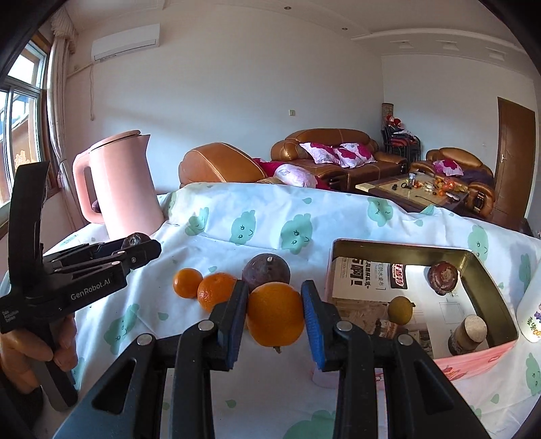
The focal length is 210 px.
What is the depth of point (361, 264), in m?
0.234
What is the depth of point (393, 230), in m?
0.239
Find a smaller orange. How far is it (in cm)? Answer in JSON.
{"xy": [187, 282], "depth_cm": 21.1}
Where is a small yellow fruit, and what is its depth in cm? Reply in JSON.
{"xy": [401, 309], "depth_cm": 15.8}
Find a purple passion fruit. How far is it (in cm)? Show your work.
Location: (267, 270)
Endpoints: (241, 277), (288, 265)
Apparent size = sqrt((288 - 241)^2 + (277 - 265)^2) = 49 px
True size: about 4.9 cm
Distance from the camera = focal length * true size / apparent size = 210 * 4.9 / 49 = 21.0 cm
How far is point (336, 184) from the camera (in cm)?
207.5
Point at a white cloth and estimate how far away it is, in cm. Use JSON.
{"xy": [304, 216], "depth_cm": 29.2}
